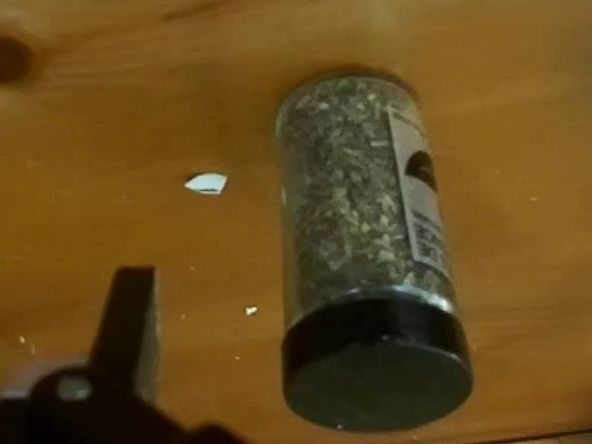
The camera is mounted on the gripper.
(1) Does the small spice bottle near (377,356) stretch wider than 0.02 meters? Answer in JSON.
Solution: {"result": true}
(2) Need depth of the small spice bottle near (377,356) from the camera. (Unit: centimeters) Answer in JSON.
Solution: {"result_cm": 19.7}
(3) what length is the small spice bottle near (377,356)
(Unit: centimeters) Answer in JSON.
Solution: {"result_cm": 9.6}
